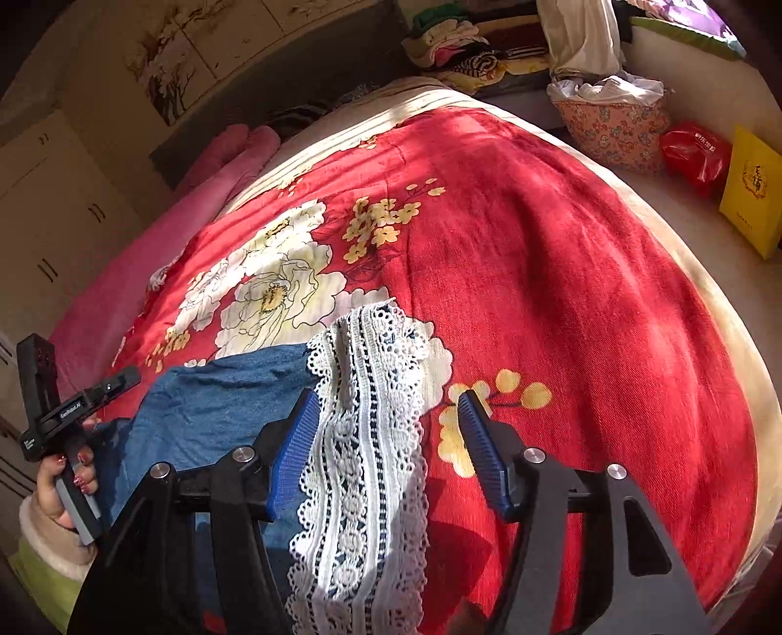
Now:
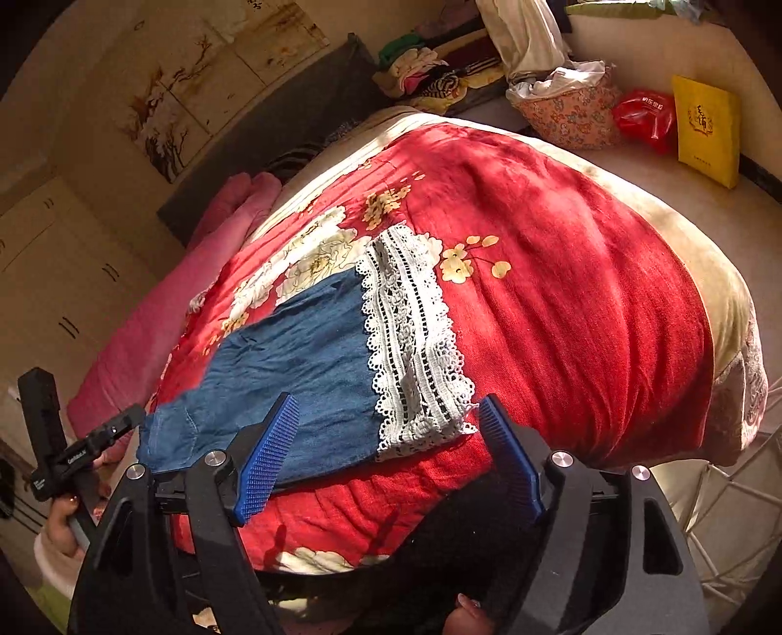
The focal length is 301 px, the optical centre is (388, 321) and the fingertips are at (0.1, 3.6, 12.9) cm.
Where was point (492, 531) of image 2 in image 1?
out of view
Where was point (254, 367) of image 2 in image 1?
[176, 443]
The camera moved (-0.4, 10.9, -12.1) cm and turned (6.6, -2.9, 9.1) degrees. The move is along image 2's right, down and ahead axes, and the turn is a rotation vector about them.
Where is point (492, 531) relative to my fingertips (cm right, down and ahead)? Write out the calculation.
Same point in image 1: out of view, so can't triangulate
Estimated depth ≈ 12.4 cm
Right of the camera ≈ 5.5 cm
Down from the camera ≈ 11.2 cm
Offset = (right, down, depth) - fingertips = (5.5, 11.2, 12.4) - (0.1, 3.6, 12.9) = (5.4, 7.6, -0.5) cm
Between the fingers? no
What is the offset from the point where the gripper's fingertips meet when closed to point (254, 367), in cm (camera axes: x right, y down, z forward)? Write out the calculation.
Same point in image 1: (176, 443)
Lens distortion: too large to triangulate
Estimated depth ≈ 31.7 cm
Right of the camera ≈ -15.3 cm
Down from the camera ≈ 5.2 cm
Offset = (right, down, depth) - fingertips = (-15.3, 5.2, 31.7) - (0.1, 3.6, 12.9) = (-15.4, 1.6, 18.8) cm
Between the fingers? no
